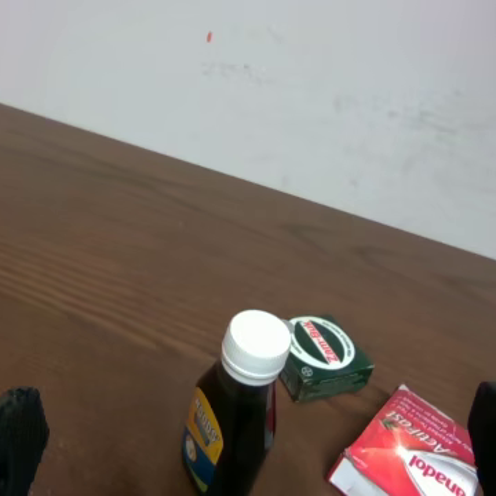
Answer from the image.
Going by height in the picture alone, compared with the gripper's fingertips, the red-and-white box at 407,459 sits lower.
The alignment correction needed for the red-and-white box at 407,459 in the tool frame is 92mm right and 148mm down.
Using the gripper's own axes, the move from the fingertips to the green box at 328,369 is 58mm right, 142mm down and 174mm forward.
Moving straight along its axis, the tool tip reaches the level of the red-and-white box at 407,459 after 106mm.
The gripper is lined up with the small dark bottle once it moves 7mm left and 91mm down.
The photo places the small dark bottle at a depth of 208mm.
